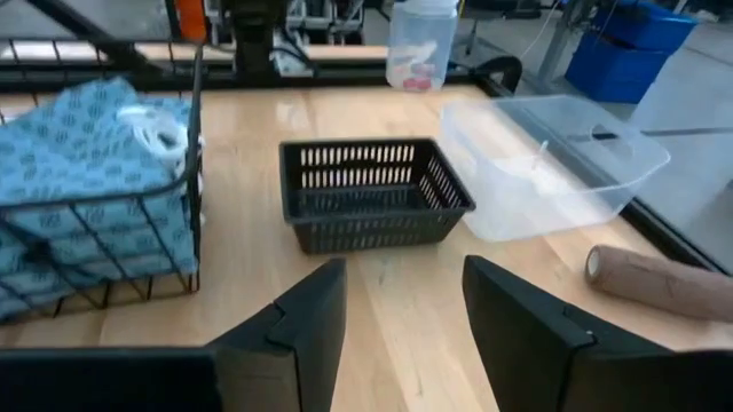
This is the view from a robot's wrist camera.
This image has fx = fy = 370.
Prompt: Across the image, toward the cloth at [70, 125], which way does the small black slotted plastic tray at [375, 193] need to go? Left or right?
Response: left

Prompt: The cloth at [70, 125] won't move. To reach it, does the small black slotted plastic tray at [375, 193] go up or down in the image?
Response: up

Prompt: Can you tell me whether moving the gripper 0.18 m forward would leave its fingertips short of the small black slotted plastic tray at [375, 193]? Yes or no?
Response: yes

